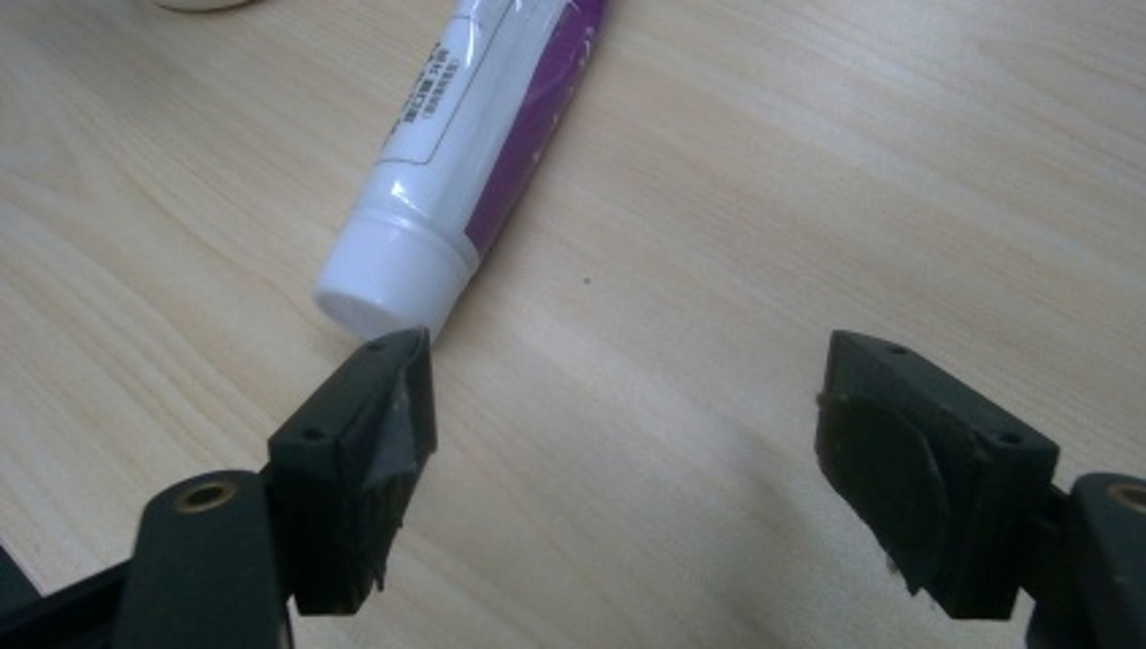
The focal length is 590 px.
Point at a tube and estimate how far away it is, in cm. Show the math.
Pixel: (490, 93)
Opposite edges: (396, 125), (519, 188)
Size in the image = √((519 − 396)² + (188 − 125)²) = 138 px
Actual size ≈ 3.1 cm
Distance from the camera = focal length × actual size ÷ size in the image = 590 × 3.1 ÷ 138 = 13.3 cm
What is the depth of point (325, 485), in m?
0.064
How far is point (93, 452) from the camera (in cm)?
13.3
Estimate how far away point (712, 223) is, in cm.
14.9
